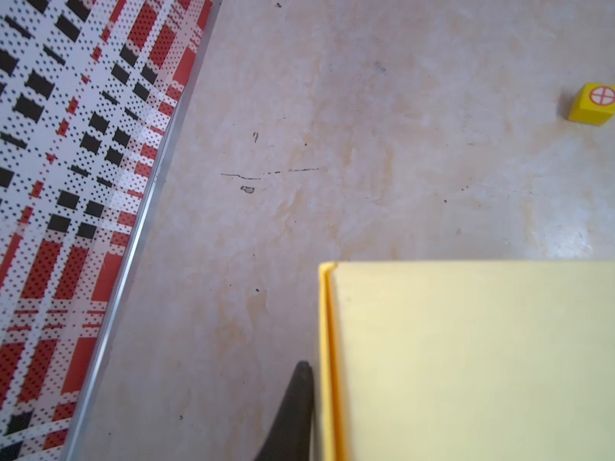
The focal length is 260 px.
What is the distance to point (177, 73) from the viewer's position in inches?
18.66

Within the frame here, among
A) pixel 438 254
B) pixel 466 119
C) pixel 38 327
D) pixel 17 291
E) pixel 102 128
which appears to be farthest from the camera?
pixel 102 128

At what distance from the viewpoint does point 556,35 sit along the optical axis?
0.916 feet

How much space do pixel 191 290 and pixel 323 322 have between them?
0.311m

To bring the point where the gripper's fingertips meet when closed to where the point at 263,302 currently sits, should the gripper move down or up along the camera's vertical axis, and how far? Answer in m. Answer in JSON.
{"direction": "down", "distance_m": 0.029}

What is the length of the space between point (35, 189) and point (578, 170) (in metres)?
0.599

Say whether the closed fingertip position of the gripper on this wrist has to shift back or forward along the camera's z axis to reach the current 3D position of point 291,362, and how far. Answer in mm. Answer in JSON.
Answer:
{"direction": "forward", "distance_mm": 188}

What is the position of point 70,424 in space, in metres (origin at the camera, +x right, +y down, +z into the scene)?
(-0.320, 0.245, 0.374)

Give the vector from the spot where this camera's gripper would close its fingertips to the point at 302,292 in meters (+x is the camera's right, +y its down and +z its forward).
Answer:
(-0.010, 0.016, 0.204)

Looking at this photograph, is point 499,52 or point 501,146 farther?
point 499,52

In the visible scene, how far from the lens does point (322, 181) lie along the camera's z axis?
32.6 cm

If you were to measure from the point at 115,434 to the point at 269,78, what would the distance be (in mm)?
482

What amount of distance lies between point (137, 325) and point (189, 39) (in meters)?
0.459

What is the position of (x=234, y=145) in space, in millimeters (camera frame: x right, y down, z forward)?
(-106, -117, 385)

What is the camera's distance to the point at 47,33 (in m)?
0.323

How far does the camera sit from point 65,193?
14.11 inches

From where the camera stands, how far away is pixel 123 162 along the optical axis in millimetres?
426

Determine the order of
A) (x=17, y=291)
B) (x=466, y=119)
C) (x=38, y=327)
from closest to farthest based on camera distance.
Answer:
(x=466, y=119), (x=17, y=291), (x=38, y=327)

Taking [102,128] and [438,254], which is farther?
[102,128]

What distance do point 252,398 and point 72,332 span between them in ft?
0.936

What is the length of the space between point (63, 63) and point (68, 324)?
31.8 centimetres

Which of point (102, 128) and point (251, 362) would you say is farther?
point (102, 128)

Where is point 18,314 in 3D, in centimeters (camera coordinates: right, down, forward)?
(-33.9, 9.2, 32.8)

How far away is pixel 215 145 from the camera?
397mm

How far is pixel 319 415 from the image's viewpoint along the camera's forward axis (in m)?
0.069

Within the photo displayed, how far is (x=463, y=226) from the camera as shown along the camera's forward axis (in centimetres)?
26.2

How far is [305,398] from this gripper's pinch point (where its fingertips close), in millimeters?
21
